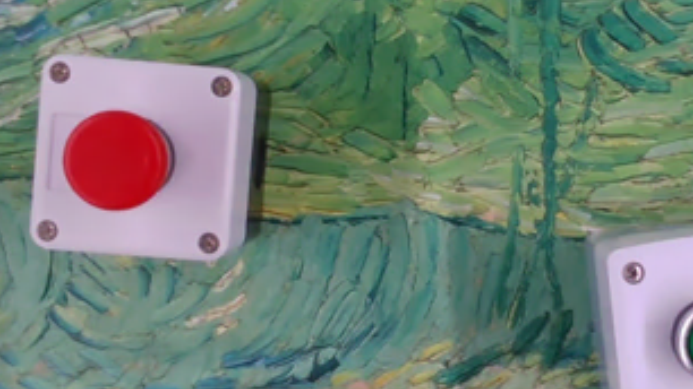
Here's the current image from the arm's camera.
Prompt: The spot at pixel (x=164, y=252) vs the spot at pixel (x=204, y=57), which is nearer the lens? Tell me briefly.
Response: The spot at pixel (x=164, y=252) is nearer.

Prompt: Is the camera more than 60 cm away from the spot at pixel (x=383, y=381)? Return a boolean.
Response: False

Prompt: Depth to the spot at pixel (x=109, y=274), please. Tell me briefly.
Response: Maybe 46.3 cm.

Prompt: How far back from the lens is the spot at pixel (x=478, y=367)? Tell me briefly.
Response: The camera is 44.8 cm from the spot at pixel (x=478, y=367).

